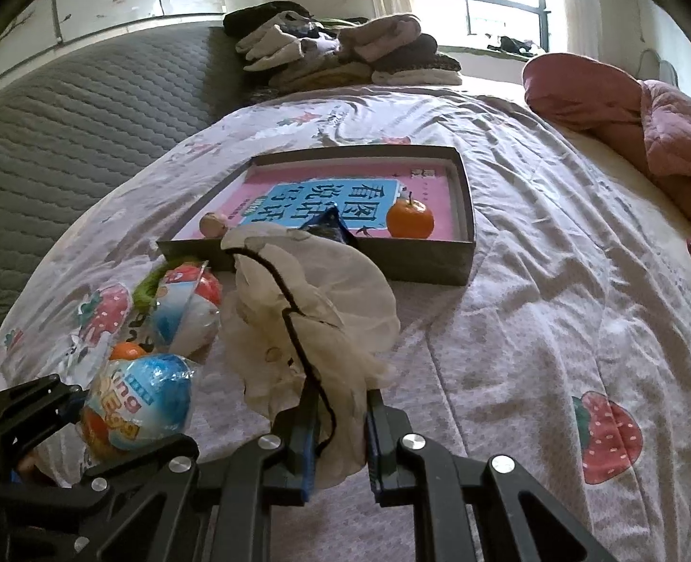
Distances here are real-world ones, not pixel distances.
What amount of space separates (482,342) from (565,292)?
0.10 meters

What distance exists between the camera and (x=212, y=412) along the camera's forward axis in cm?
15.5

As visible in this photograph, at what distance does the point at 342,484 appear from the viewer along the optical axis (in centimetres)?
11.9

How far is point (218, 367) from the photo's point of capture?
0.18 meters

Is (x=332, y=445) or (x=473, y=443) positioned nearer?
(x=332, y=445)

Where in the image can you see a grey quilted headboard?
[59, 157]

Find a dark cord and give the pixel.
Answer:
(298, 344)

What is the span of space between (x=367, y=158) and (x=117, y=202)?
537mm

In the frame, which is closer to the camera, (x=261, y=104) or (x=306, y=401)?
(x=306, y=401)

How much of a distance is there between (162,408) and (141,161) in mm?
965

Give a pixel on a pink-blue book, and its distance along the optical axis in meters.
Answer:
(327, 191), 0.333 meters

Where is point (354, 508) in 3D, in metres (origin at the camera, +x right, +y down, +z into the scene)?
(0.005, 0.107, 0.109)

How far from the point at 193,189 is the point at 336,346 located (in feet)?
1.43

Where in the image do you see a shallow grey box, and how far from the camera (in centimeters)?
(441, 258), 19.5 centimeters

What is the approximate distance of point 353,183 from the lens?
1.120 feet

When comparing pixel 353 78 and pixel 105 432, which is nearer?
pixel 105 432

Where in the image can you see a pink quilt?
[656, 134]

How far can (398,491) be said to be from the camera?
0.06 metres

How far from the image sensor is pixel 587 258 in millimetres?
197

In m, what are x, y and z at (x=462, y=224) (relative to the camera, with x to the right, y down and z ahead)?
(0.102, -0.051, 0.240)

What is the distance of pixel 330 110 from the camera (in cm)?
64.8

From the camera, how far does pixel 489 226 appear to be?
0.25 m

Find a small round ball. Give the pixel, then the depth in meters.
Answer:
[213, 224], 0.280 meters
